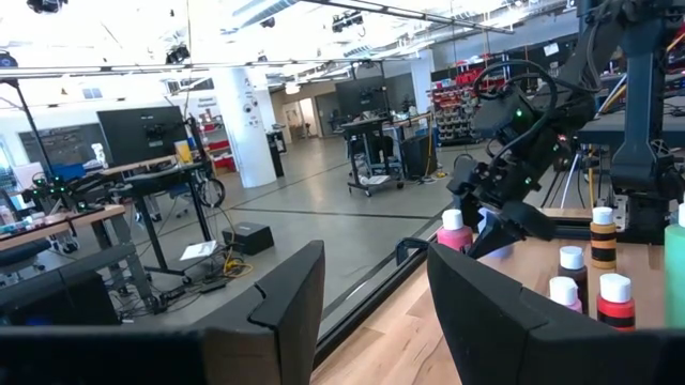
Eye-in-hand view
<question>In a photo editor, should I drag the white cap @ 614,283 right or left to bring it horizontally closer to the pink bottle @ 455,234?</question>
<answer>left</answer>
<question>Which piece, left or right, would the dark bottle @ 572,265 land in if the picture were sliced top to bottom at a point between the dark bottle @ 572,265 and the pink bottle @ 455,234?</question>
<answer>right</answer>
<question>Sharing only one half of the picture, left or right, which half would mostly show the white cap @ 614,283?</question>
<answer>right</answer>
<question>Assuming x increases rightward, does the dark bottle @ 572,265 have a smaller x-coordinate than the image's centre pixel?</question>
<answer>no</answer>
